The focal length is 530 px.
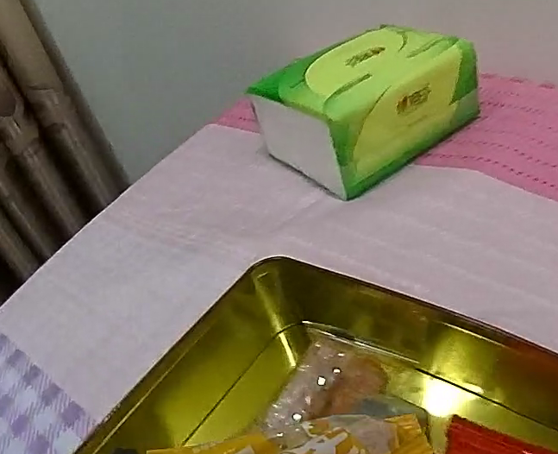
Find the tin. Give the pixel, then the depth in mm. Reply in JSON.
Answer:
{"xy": [534, 363], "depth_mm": 168}

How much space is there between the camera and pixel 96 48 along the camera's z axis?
789 mm

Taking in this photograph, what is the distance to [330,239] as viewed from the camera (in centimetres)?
31.0

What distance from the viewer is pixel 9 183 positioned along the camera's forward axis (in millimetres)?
852

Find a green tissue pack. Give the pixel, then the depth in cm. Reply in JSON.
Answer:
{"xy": [370, 109], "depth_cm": 31.1}

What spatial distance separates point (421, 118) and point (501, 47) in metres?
0.136

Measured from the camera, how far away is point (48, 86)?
0.858 metres

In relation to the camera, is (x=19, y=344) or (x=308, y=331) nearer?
(x=308, y=331)

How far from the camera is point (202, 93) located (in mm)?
707

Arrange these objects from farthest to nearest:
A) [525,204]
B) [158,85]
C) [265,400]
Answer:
[158,85] → [525,204] → [265,400]

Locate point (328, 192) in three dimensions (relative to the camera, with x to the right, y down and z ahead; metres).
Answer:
(0.032, -0.022, 0.346)

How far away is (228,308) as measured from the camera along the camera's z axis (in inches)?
8.95

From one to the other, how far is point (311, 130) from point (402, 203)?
7.0 centimetres

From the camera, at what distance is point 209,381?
22.5 cm

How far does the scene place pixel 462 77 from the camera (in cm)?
34.3

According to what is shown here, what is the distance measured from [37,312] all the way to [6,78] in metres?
0.647

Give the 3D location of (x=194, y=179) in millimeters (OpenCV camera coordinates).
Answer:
(-64, -37, 406)

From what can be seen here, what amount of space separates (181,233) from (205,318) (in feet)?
0.476

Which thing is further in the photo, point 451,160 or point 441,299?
point 451,160
